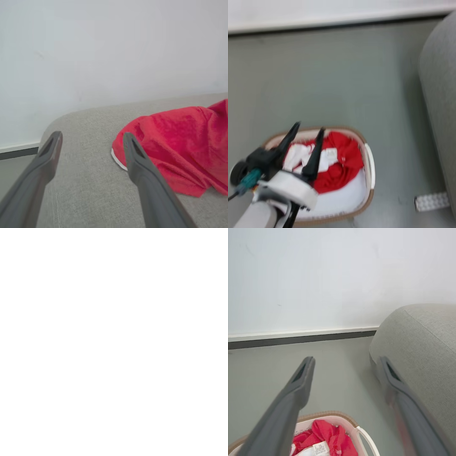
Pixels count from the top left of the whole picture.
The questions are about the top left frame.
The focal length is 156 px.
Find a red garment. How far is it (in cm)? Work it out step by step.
Location: (192, 149)
Edge pixels: (204, 107), (206, 190)
Span in pixels = √((206 − 204)² + (190 − 107)²) = 83 px
Real span ≈ 10.5 cm
Distance = focal length × real span / span in pixels = 156 × 10.5 / 83 = 19.7 cm
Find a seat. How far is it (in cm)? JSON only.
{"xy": [88, 177], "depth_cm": 22.8}
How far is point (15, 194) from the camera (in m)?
0.064
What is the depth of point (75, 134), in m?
0.311
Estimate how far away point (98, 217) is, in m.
0.183
